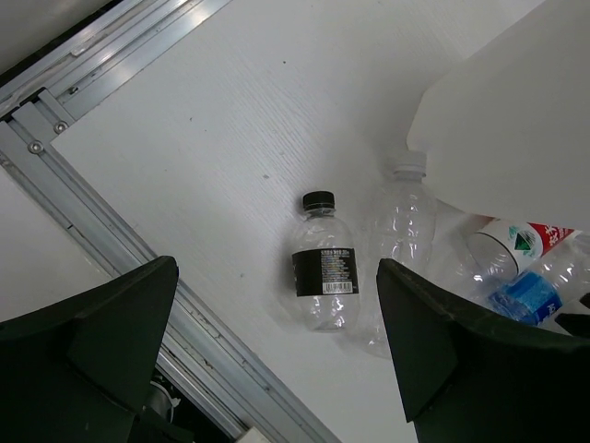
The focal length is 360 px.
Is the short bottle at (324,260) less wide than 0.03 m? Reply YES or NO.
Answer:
NO
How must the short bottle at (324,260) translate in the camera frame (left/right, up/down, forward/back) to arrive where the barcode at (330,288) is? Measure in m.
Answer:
right 0.004, down 0.024, back 0.005
